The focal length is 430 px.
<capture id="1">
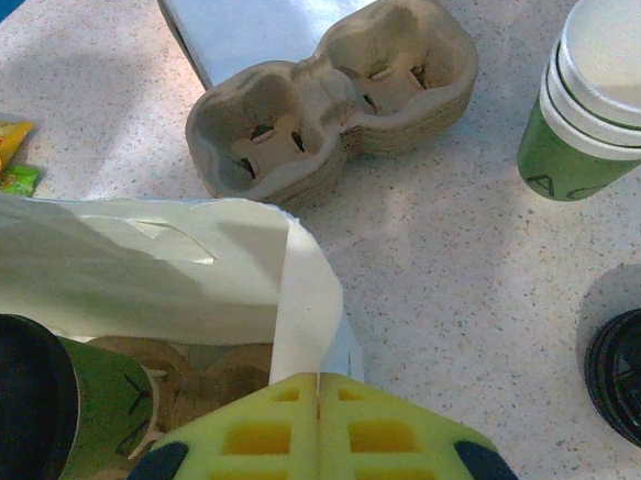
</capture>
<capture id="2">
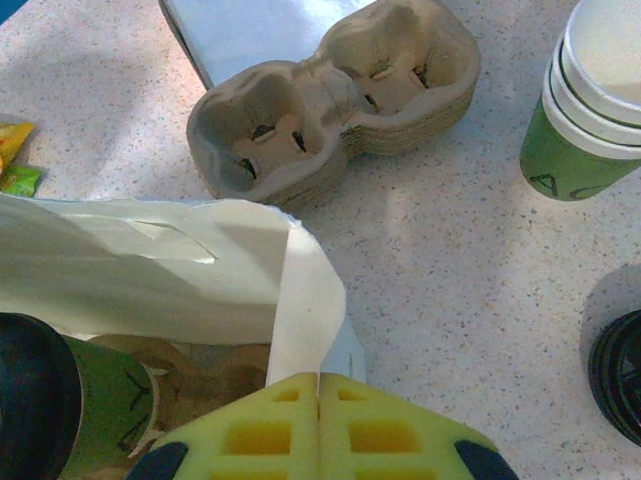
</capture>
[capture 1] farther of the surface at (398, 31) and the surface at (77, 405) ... The surface at (398, 31)
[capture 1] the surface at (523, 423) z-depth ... 295 millimeters
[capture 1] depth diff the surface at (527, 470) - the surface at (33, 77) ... -181 millimeters
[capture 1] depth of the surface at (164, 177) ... 401 millimeters
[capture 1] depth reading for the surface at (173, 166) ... 403 millimeters
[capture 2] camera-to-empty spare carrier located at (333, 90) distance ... 304 millimeters
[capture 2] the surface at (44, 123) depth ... 445 millimeters
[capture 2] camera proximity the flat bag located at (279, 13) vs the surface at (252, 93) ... The surface at (252, 93)
